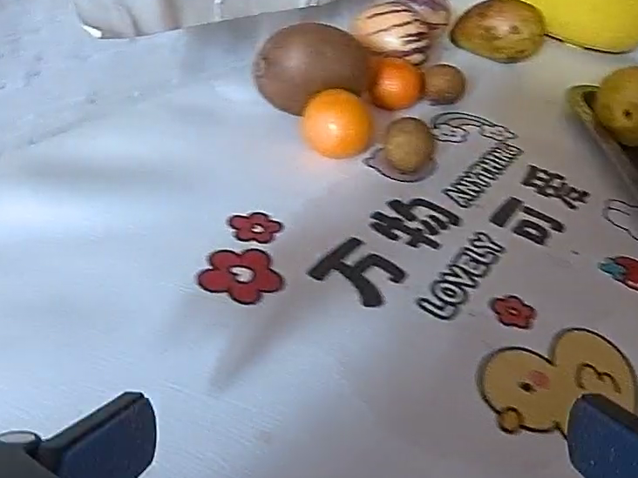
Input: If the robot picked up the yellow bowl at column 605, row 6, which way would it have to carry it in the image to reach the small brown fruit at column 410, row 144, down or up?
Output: down
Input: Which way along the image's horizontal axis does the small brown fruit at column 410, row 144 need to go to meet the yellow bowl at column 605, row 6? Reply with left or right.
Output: right
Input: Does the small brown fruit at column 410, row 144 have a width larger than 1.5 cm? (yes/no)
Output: yes
